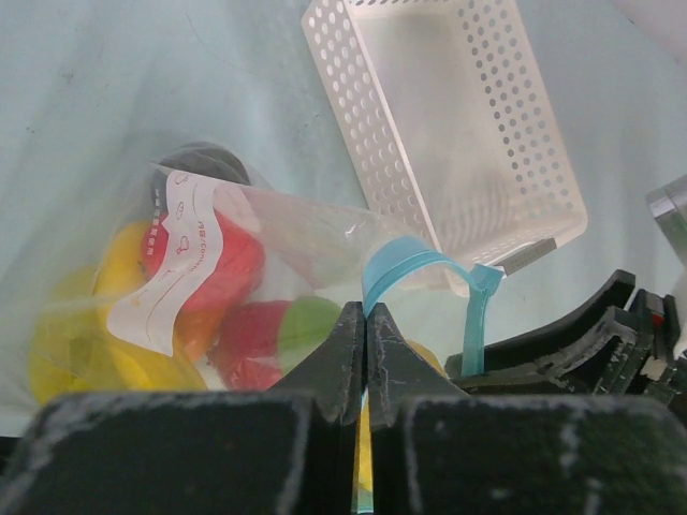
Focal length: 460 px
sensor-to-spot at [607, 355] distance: 191 millimetres
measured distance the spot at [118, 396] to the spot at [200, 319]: 222 millimetres
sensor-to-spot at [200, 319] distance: 249 millimetres
